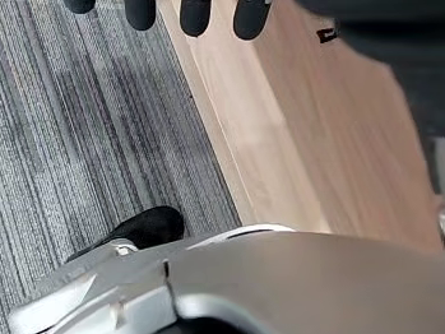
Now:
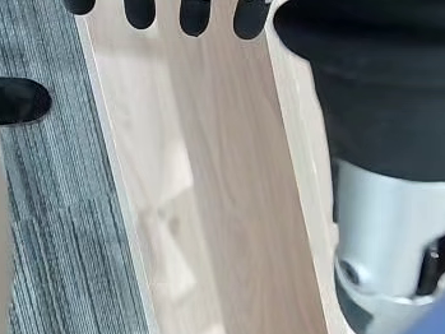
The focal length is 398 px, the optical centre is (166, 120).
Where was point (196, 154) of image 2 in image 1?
[342, 223]
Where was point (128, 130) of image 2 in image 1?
[271, 206]
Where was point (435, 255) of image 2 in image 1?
on the gripper
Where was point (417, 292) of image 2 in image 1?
on the gripper
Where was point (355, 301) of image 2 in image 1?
on the gripper
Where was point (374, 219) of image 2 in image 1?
on the gripper
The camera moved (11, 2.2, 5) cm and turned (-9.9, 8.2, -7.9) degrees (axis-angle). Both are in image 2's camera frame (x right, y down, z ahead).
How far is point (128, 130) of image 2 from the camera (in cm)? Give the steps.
Match in image 1: (271, 206)
Lens distortion: small
Without the rotation = (271, 206) rotated by (9.9, -8.2, 7.9) degrees = (203, 144)
Disparity in x = 203 - 128 = 75 px
Pixels from centre = 203 - 166 = 37 px
Depth = (focal length * move right - pixels from centre * move ahead) / disparity = (398 * 11 - 37 * 5) / 75 = (4378 - 185) / 75 = 4193 / 75 = 55.9 cm
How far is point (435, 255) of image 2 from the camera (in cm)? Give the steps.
Match in image 1: it moves with the camera, so can't triangulate
Estimated depth: about 7.0 cm
